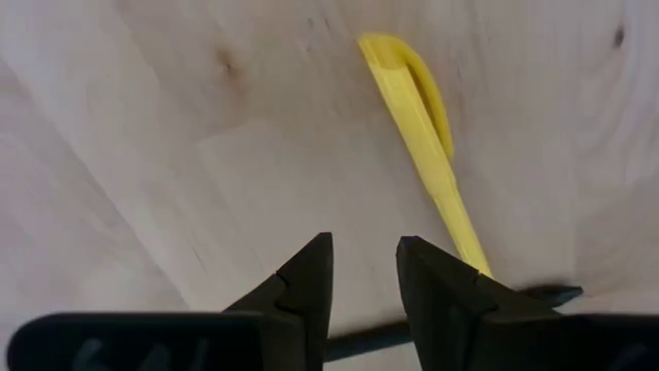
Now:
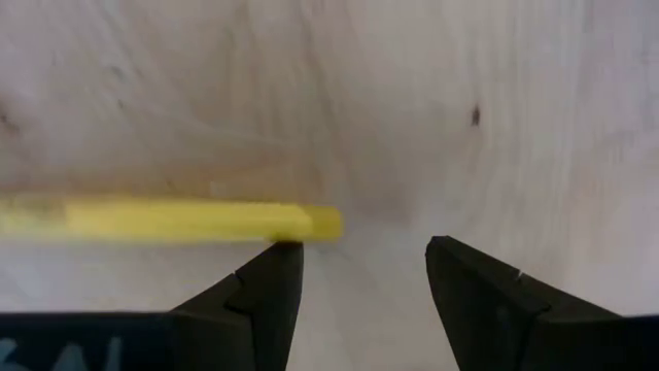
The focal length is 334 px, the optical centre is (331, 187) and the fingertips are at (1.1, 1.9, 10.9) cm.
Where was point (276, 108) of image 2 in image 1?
[431, 45]
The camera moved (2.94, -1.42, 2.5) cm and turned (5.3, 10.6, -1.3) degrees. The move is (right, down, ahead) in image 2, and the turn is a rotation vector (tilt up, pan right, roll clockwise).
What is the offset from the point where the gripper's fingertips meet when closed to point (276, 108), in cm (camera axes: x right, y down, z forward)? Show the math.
Match in image 1: (431, 45)
Lens distortion: small
With the camera's turn undone = (431, 45) rotated by (-5.3, -10.6, 1.3) degrees = (367, 86)
Parallax in x = 367 − 276 = 91 px
Pixels from centre = 367 − 331 = 36 px
Depth = (focal length × move right − pixels from centre × move ahead) ÷ parallax = (334 × 2.94 − 36 × 2.5) ÷ 91 = (981.96 − 90) ÷ 91 = 891.96 ÷ 91 = 9.8 cm
Right of the camera = (x − centre x) × depth ÷ focal length = (276 − 331) × 9.8 ÷ 334 = -1.6 cm
Down from the camera = (y − centre y) × depth ÷ focal length = (108 − 187) × 9.8 ÷ 334 = -2.3 cm
Offset = (right, down, depth) − fingertips = (-1.6, -2.3, 9.8) − (1.1, 1.9, 10.9) = (-2.7, -4.2, -1.1) cm
Between the fingers? no
